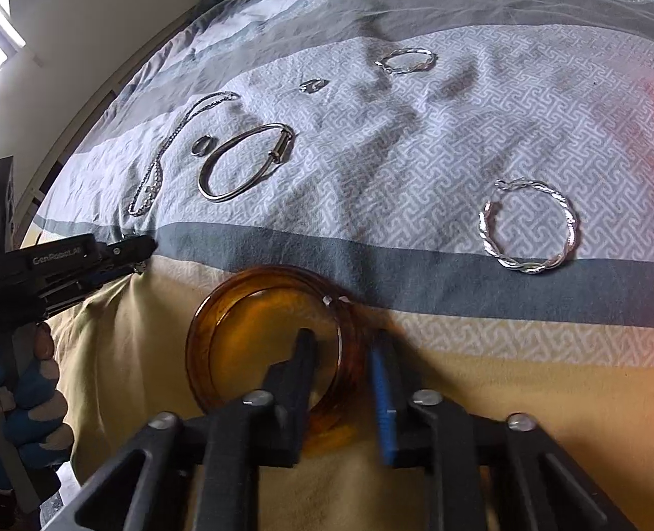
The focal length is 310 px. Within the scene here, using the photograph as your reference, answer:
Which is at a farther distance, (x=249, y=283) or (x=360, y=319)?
(x=249, y=283)

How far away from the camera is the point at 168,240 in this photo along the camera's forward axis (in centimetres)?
18.1

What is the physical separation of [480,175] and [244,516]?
132 mm

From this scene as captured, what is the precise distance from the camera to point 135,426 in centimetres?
12.6

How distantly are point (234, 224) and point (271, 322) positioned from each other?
0.059 metres

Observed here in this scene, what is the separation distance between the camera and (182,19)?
1.279m

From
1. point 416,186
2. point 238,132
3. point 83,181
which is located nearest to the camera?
point 416,186

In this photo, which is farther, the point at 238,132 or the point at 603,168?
the point at 238,132

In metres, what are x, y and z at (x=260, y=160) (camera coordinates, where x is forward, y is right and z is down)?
(0.175, -0.040, -0.062)

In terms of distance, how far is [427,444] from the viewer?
0.200 ft

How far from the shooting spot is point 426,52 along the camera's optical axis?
165 millimetres

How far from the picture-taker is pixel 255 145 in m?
0.186

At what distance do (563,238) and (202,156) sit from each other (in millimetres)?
230

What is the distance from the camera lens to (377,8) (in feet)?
0.756

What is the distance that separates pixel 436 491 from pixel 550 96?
170mm

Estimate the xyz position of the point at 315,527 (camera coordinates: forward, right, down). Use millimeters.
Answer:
(75, -5, 86)

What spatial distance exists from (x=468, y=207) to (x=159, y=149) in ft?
0.970

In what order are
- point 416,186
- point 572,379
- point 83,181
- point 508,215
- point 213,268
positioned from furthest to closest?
point 83,181 > point 213,268 > point 416,186 > point 508,215 > point 572,379

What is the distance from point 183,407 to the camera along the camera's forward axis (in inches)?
4.72

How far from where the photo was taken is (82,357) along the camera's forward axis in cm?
17.4

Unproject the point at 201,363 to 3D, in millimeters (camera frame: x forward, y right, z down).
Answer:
(125, -56, 43)

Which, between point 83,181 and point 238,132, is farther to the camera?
point 83,181

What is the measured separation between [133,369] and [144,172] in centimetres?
20.4
